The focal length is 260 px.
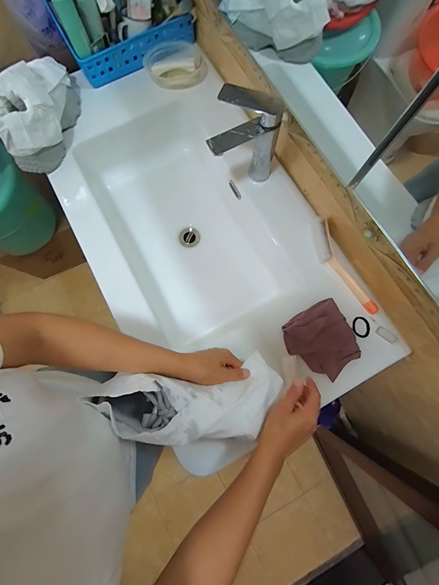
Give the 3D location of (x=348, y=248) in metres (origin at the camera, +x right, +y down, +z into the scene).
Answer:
(0.279, -0.094, 0.570)

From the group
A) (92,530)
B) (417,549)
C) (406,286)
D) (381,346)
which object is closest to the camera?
(92,530)

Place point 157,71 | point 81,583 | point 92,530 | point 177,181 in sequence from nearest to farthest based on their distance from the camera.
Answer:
1. point 81,583
2. point 92,530
3. point 157,71
4. point 177,181

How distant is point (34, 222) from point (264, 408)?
0.985 metres

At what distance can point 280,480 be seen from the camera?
1221mm

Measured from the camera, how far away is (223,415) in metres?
0.396

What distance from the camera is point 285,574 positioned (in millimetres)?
1125

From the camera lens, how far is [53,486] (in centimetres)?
23.7

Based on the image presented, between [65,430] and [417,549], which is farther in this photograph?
[417,549]

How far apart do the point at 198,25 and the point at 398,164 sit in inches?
56.71

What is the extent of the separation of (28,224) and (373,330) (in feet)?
3.607

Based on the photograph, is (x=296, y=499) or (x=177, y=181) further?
(x=296, y=499)

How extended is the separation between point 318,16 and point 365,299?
0.649 metres

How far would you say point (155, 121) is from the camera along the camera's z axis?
71.4cm

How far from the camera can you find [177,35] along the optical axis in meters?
0.673

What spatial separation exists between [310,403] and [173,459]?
1.110 m

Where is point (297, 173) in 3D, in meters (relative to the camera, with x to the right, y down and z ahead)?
(0.181, -0.274, 0.609)

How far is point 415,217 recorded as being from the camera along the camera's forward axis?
1.927ft

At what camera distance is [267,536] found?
1.157m

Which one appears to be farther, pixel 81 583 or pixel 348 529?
pixel 348 529

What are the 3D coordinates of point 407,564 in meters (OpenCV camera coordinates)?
(0.803, 1.164, 1.132)

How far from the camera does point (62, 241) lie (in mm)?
1135

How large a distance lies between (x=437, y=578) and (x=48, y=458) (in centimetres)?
165.3
